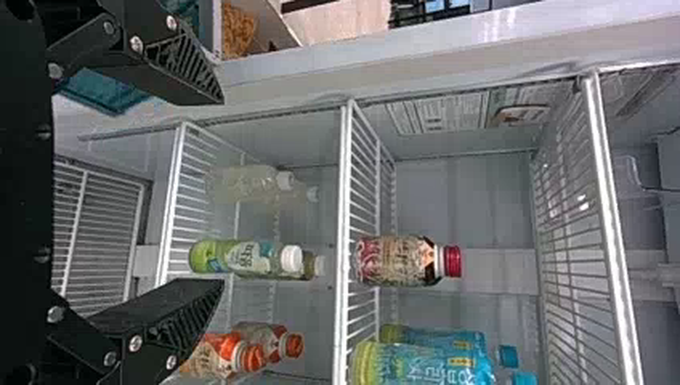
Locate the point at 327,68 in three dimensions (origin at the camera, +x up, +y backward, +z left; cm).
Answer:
(15.0, -42.3, 2.1)

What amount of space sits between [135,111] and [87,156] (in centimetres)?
35.7

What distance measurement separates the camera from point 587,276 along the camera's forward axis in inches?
15.18

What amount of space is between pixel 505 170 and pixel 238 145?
53.7 cm

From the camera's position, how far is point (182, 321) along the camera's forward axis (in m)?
0.129

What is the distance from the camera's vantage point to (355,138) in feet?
1.683

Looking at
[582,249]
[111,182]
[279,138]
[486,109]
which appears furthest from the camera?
[111,182]

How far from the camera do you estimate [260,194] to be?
1.926 ft

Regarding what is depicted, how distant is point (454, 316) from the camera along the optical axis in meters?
0.691

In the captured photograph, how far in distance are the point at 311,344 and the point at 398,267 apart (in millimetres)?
435

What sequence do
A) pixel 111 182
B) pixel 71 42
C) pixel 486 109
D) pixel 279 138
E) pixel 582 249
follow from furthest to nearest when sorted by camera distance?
1. pixel 111 182
2. pixel 279 138
3. pixel 486 109
4. pixel 582 249
5. pixel 71 42

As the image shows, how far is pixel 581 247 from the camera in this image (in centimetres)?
40.8

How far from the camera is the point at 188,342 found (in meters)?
0.133

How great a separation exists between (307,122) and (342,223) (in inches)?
8.43

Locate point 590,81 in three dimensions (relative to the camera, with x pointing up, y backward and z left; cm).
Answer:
(11.9, -37.3, -26.5)

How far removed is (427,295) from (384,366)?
0.323 metres

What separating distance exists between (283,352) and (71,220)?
0.616 meters

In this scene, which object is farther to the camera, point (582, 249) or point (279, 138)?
point (279, 138)

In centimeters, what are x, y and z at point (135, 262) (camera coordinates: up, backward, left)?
(-19.8, -95.8, 58.2)

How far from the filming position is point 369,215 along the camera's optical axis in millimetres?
560

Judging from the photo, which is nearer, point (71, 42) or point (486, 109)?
point (71, 42)

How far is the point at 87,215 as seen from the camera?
0.846 meters

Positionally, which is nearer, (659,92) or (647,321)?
(659,92)
